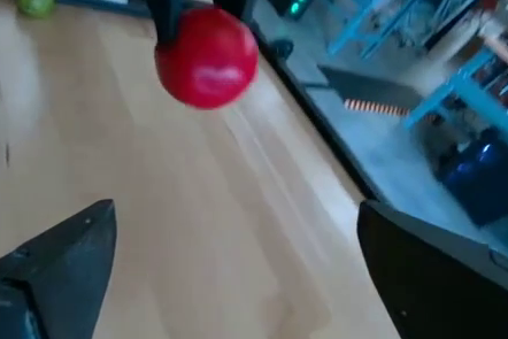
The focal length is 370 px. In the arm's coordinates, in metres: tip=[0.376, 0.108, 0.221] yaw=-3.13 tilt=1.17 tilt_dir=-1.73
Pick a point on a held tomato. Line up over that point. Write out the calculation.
Held tomato: at (206, 58)
Spot straight below the gripper: below the image
Offset right in the image ≈ 0.001 m
Offset up in the image ≈ 0.135 m
Image right, in the arm's axes = (cos(yaw), sin(yaw)) = (cos(-3.13), sin(-3.13)) = (-1.000, -0.012)
Image up, in the arm's axes = (-sin(yaw), cos(yaw)) = (0.012, -1.000)
Move = offset right * image right + offset up * image up = 0.001 * (-1.000, -0.012) + 0.135 * (0.012, -1.000) = (0.001, -0.135) m
Target = tip + move = (0.376, 0.108) + (0.001, -0.135) = (0.377, -0.027) m
Distance to move = sqrt(0.001^2 + (-0.135)^2) = 0.135 m
Lined up already (within 0.02 m)? 0.135 >= 0.02, so no
